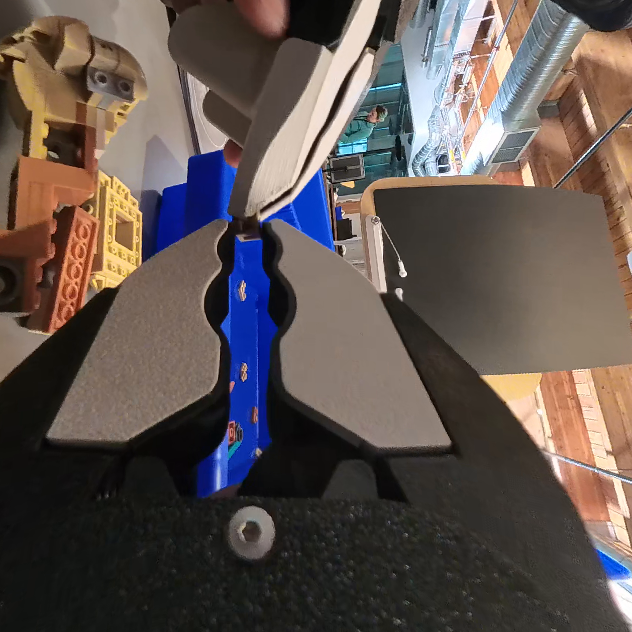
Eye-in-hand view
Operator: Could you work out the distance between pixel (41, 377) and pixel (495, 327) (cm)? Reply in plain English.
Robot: The vector from pixel (41, 377) to pixel (495, 327) has a length of 66 centimeters.
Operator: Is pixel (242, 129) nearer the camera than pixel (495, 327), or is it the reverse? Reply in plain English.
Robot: Comparing how far pixel (242, 129) and pixel (495, 327) are from the camera, the nearer is pixel (242, 129).
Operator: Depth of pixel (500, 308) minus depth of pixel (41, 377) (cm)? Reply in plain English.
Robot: From the viewpoint, pixel (500, 308) is farther than pixel (41, 377) by approximately 60 centimeters.
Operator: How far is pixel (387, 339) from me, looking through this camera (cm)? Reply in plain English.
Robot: The range from the camera to pixel (387, 339) is 9 centimeters.
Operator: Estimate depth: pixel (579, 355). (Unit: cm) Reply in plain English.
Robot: Pixel (579, 355) has a depth from the camera of 70 centimeters.
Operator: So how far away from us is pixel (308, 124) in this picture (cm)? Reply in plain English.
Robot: The camera is separated from pixel (308, 124) by 12 centimeters.
